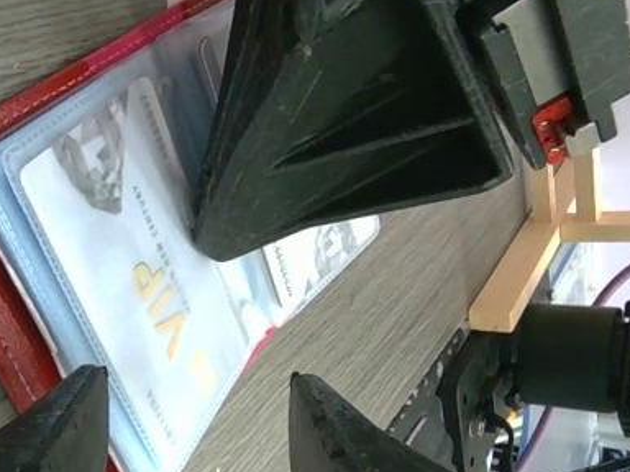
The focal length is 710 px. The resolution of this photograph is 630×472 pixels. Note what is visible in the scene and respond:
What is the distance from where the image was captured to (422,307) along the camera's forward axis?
357 mm

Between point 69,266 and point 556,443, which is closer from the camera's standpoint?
point 69,266

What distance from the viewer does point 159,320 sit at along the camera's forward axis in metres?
0.172

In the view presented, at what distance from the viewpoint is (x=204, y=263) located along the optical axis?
7.43 inches

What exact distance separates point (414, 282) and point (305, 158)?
19.4 centimetres

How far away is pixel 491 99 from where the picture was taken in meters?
0.151

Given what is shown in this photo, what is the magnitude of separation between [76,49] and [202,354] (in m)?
0.083

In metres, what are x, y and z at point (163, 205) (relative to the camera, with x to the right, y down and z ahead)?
(-0.038, -0.008, 0.175)

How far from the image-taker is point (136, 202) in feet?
0.544

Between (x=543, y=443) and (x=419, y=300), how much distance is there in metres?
0.229

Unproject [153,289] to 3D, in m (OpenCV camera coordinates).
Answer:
(-0.040, 0.013, 0.171)

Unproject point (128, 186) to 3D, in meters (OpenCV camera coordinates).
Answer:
(-0.044, -0.012, 0.164)

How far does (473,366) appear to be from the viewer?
0.395 m

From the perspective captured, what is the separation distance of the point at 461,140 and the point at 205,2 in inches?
3.32

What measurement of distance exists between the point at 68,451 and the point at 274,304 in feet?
0.400

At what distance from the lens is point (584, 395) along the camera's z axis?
0.417 metres

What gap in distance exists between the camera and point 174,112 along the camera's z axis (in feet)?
0.591

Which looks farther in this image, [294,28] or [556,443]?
[556,443]

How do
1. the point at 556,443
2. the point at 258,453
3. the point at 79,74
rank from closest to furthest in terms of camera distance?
1. the point at 79,74
2. the point at 258,453
3. the point at 556,443

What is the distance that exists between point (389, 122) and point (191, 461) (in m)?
0.111

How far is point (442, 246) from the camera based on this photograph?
379 millimetres

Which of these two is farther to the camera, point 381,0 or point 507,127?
point 507,127

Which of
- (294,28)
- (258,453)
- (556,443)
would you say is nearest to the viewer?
(294,28)
